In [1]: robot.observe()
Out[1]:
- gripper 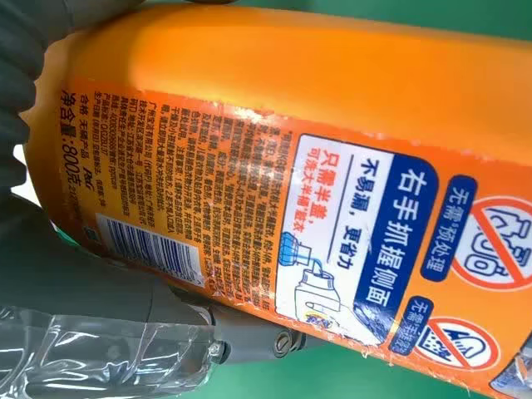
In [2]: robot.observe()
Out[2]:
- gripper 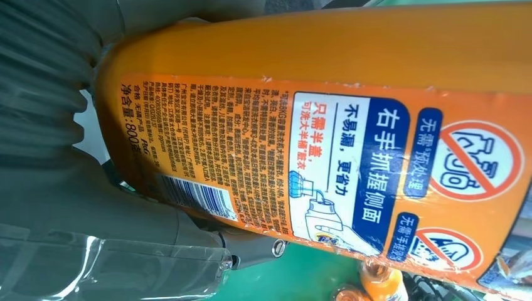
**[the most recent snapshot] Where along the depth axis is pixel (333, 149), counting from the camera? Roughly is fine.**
7 cm or so.

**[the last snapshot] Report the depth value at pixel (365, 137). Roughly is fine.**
About 6 cm.

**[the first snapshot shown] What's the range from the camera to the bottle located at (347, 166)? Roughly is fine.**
7 cm.

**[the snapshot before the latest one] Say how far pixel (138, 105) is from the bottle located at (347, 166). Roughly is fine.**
Approximately 5 cm.

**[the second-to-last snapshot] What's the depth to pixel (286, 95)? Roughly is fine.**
About 7 cm.

